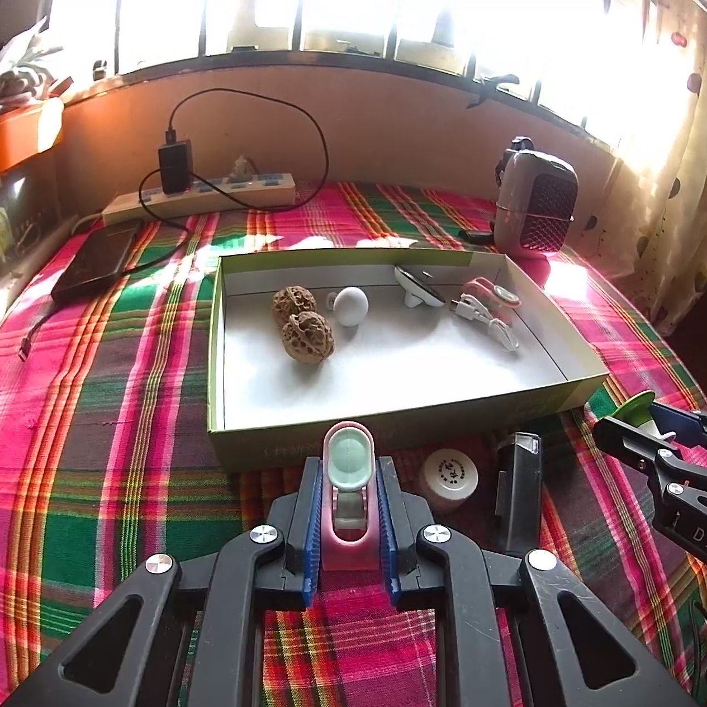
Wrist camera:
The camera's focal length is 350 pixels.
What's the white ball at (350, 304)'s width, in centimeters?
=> 2.4 cm
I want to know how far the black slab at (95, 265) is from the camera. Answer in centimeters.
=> 25.0 cm
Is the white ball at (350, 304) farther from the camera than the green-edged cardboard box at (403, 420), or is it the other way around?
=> the white ball
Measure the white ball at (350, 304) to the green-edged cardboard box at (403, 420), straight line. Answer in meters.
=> 0.097 m
